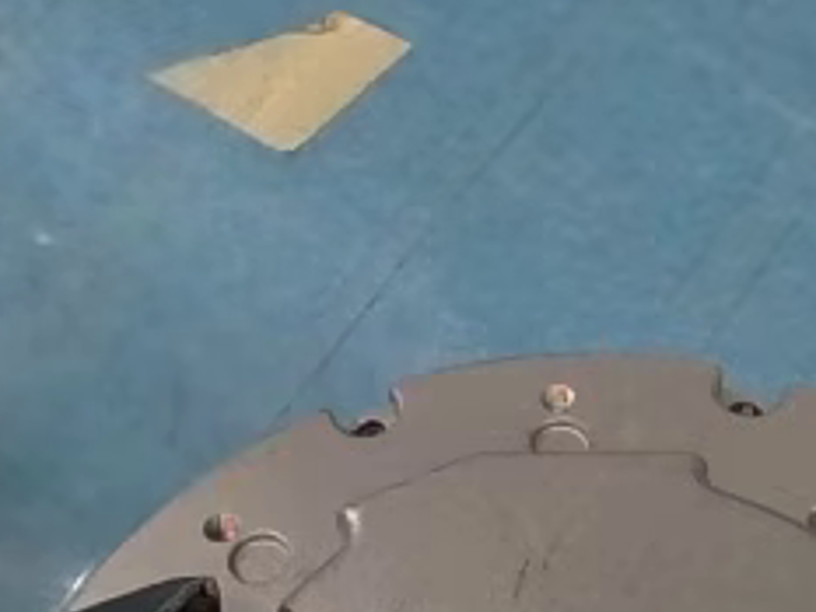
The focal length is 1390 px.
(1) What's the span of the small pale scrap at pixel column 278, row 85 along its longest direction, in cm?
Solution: 2.9
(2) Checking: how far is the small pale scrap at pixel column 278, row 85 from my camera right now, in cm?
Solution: 19.5
